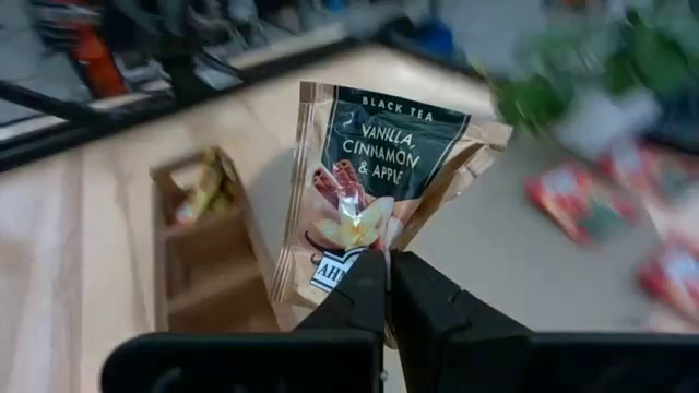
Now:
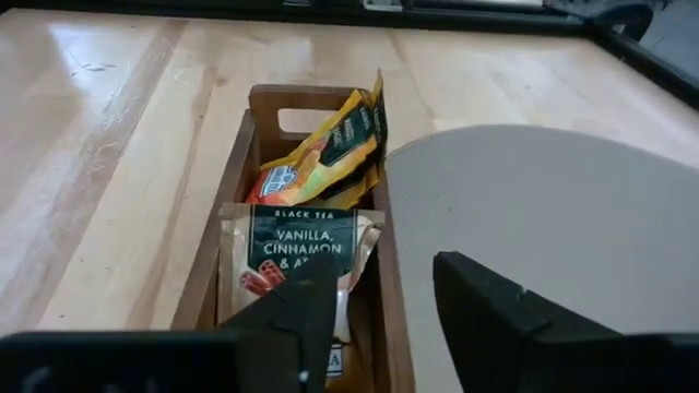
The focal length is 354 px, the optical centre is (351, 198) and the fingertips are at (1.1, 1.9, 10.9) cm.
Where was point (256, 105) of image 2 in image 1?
[156, 176]
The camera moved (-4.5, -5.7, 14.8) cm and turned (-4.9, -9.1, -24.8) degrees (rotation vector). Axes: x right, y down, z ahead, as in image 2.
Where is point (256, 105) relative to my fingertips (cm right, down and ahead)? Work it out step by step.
In image 1: (156, 176)
Lens distortion: small, but the point shifts too little to triangulate reliably
Estimated depth ≈ 19.4 cm
Right of the camera = (x − centre x) × depth ÷ focal length = (256 − 351) × 19.4 ÷ 354 = -5.2 cm
Down from the camera = (y − centre y) × depth ÷ focal length = (105 − 198) × 19.4 ÷ 354 = -5.1 cm
From the fingertips = (right, down, depth) − fingertips = (-5.2, -5.1, 19.4) − (1.1, 1.9, 10.9) = (-6.3, -7.0, 8.5) cm
Is that point where the fingertips would close? no
